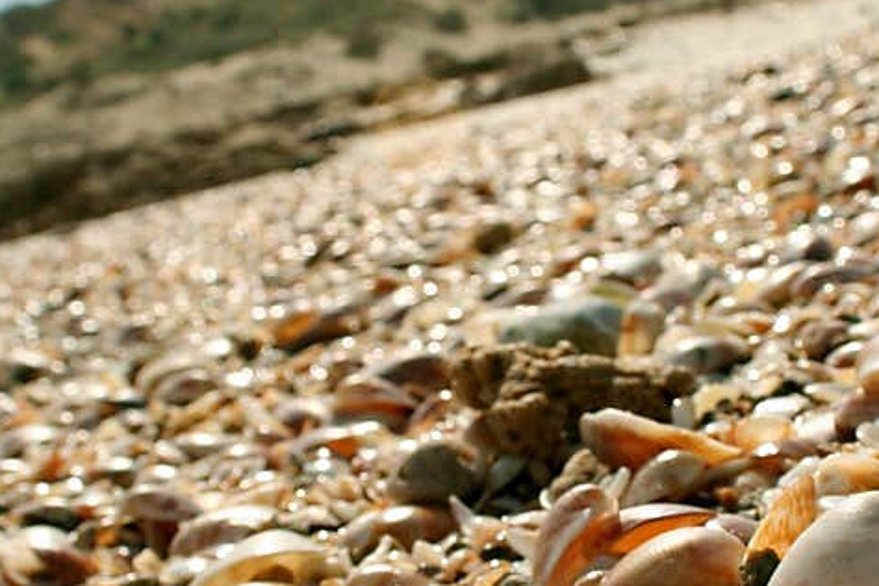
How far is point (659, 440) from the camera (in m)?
0.28
